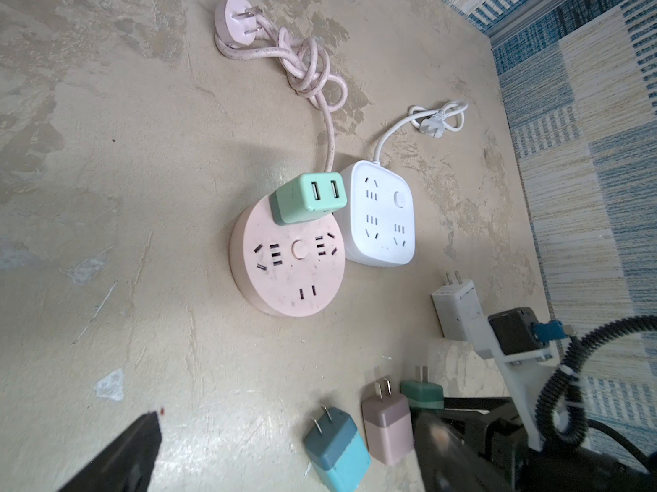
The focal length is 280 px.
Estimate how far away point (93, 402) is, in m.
0.171
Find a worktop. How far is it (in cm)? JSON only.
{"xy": [75, 211], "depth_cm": 18.4}
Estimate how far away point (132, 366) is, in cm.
18.5
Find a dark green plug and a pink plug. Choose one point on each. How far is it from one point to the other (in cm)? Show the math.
Dark green plug: at (422, 392), depth ~ 28.5 cm
Pink plug: at (387, 423), depth ~ 25.4 cm
Difference across the image ~ 4.8 cm
Depth difference = 28.5 - 25.4 = 3.1 cm
Distance = sqrt(difference across the image**2 + depth difference**2) = sqrt(4.8**2 + 3.1**2) = 5.7 cm
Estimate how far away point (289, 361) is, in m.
0.243
